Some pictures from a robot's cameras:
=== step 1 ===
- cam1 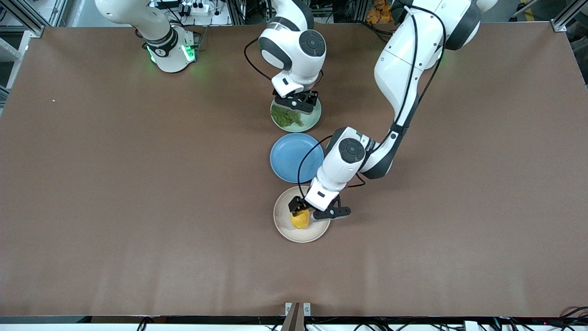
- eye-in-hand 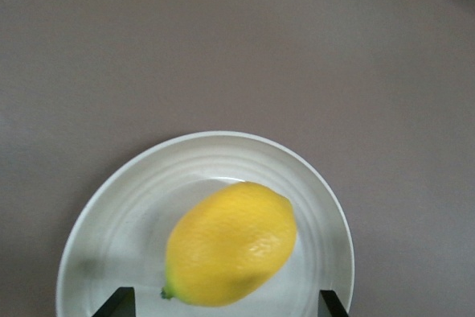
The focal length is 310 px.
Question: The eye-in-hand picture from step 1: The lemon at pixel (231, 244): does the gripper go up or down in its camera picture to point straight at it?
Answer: up

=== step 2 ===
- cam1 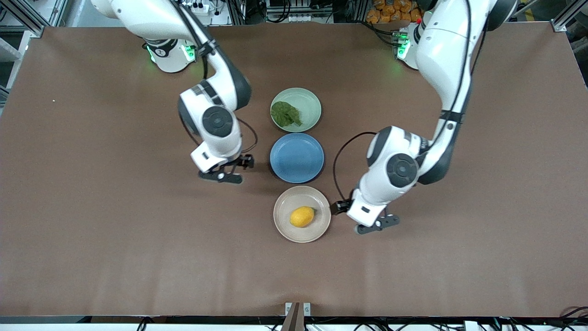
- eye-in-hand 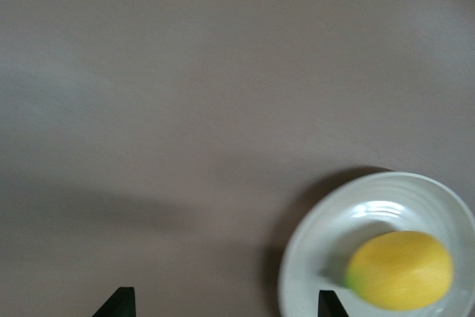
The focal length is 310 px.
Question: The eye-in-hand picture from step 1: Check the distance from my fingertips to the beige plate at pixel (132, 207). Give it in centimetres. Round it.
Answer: 8

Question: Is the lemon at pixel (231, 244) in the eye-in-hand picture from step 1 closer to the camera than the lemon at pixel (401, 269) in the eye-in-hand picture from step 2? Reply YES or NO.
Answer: YES

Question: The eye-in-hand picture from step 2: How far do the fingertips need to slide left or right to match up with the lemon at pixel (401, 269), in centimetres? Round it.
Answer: 13 to the right

